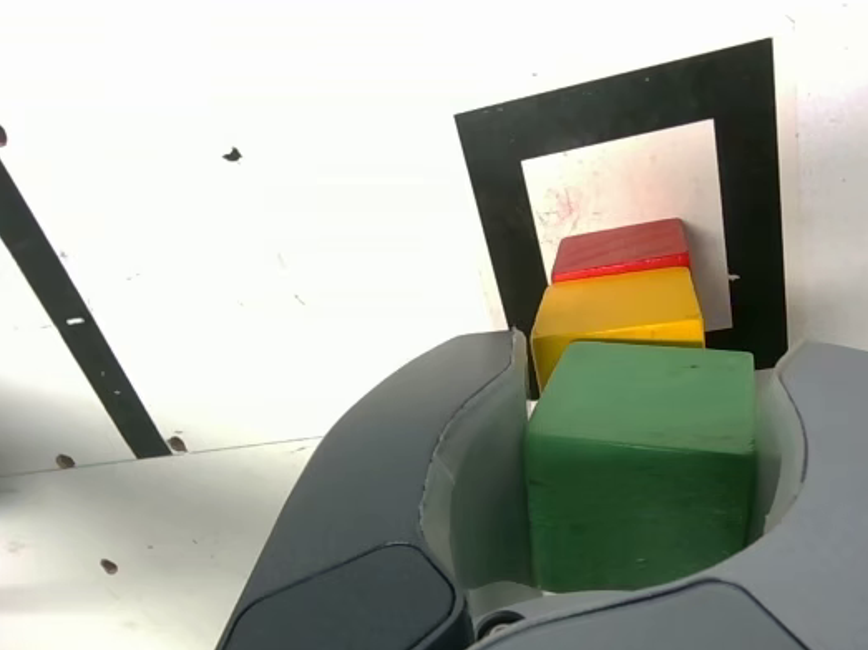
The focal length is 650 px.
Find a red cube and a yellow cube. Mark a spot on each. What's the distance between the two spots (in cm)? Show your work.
Red cube: at (621, 249), depth: about 19.5 cm
Yellow cube: at (618, 314), depth: about 16.0 cm
Gap in the image plane: about 2.5 cm
Depth gap = 19.5 - 16.0 = 3.5 cm
Straight-line distance = sqrt(gap in the image plane^2 + depth gap^2) = sqrt(2.5^2 + 3.5^2) = 4.3 cm
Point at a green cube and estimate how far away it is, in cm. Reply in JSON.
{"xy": [644, 460], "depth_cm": 11.0}
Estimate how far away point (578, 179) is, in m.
0.212
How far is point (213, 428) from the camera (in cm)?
28.4
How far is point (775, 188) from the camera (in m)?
0.205
